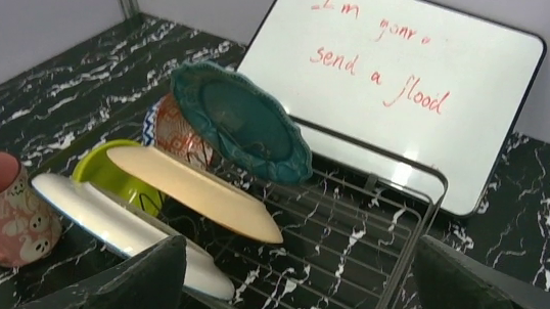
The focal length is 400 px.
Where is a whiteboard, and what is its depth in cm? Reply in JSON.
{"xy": [399, 75], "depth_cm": 59.4}
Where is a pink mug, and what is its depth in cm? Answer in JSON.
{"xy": [5, 207], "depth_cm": 41.5}
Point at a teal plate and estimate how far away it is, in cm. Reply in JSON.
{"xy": [240, 120], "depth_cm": 50.4}
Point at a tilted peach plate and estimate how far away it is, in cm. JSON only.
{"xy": [195, 191], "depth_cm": 34.6}
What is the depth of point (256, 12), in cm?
79.2
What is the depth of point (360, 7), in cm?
63.1
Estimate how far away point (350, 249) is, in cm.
51.4
